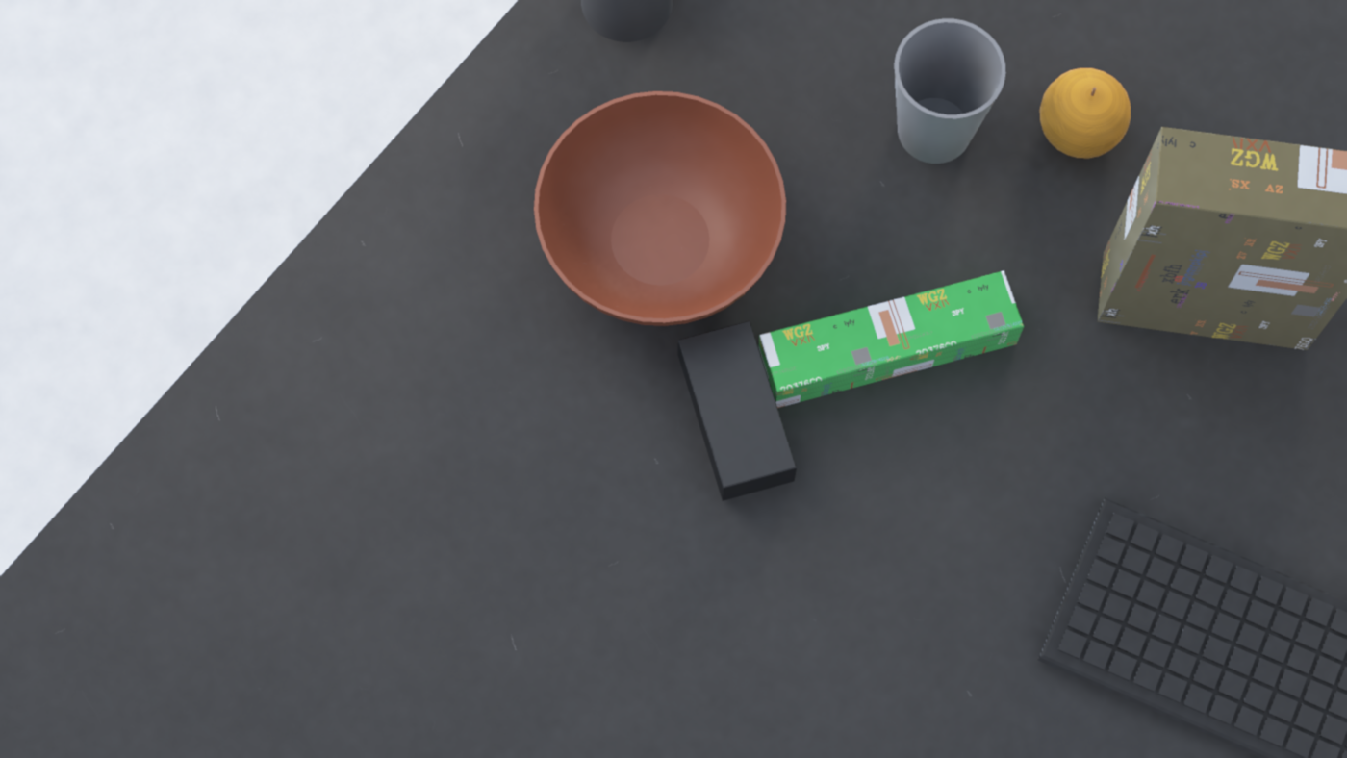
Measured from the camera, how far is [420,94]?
9.397 feet

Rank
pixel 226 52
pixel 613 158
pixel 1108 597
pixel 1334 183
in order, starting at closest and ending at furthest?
pixel 1334 183, pixel 1108 597, pixel 613 158, pixel 226 52

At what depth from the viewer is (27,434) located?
2717 millimetres

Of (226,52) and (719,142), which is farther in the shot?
(226,52)

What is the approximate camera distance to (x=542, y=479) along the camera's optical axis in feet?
5.611

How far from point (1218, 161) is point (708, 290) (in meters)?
0.397

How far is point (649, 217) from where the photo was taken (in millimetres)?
1776

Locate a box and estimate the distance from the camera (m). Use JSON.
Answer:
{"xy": [890, 339], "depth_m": 1.706}

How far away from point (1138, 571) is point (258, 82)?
1.553 meters

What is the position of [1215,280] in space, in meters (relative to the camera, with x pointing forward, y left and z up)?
(1.648, -0.385, 0.070)

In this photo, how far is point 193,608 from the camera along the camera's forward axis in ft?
5.503

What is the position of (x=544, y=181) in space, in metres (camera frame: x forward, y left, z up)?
(1.719, 0.096, 0.146)

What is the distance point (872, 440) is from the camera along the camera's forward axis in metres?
1.721

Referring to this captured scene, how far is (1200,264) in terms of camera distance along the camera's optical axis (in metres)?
1.625

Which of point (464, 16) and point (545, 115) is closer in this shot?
point (545, 115)

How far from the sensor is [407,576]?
5.530ft

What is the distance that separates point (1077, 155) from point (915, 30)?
164 millimetres

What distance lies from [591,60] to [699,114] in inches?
4.89

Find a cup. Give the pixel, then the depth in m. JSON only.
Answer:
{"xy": [945, 85], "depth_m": 1.792}
